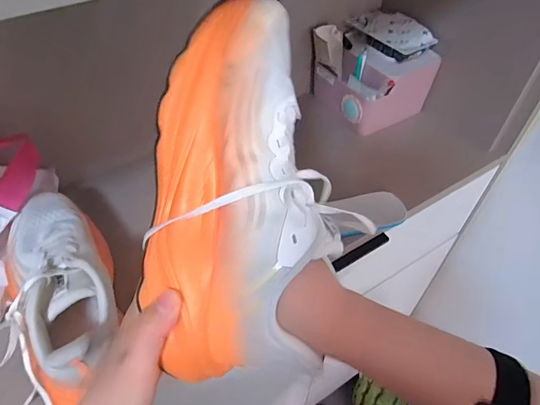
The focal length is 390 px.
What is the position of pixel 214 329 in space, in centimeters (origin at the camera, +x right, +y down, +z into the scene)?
(-3.6, 8.1, 25.2)

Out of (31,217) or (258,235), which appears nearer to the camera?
(258,235)

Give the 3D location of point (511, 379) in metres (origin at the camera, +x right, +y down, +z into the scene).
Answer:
(0.154, 0.113, 0.251)

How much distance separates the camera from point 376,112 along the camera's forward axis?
646 mm

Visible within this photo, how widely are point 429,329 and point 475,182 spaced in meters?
0.49

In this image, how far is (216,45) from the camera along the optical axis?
9.87 inches

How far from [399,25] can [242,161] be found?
52.3 cm

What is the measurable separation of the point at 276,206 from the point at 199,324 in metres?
0.09

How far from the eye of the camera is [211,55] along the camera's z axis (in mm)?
249

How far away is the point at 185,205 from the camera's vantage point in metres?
0.26

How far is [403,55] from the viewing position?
613 millimetres

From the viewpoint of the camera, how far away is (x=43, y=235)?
0.45m

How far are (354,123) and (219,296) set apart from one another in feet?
1.57

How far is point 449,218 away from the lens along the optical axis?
72.5 centimetres

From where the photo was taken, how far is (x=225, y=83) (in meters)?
0.25

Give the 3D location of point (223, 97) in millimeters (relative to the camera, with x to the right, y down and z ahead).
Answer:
(-30, -67, 251)

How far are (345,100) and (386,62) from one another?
0.288 ft

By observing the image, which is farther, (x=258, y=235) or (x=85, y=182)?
(x=85, y=182)

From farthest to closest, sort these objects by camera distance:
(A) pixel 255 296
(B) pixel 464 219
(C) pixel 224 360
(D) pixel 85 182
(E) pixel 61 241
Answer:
(B) pixel 464 219 → (D) pixel 85 182 → (E) pixel 61 241 → (C) pixel 224 360 → (A) pixel 255 296

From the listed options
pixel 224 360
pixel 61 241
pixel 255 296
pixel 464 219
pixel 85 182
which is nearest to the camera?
pixel 255 296

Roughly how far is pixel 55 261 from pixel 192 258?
232 mm

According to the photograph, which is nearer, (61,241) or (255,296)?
(255,296)

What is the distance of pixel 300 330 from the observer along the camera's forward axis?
0.904 ft
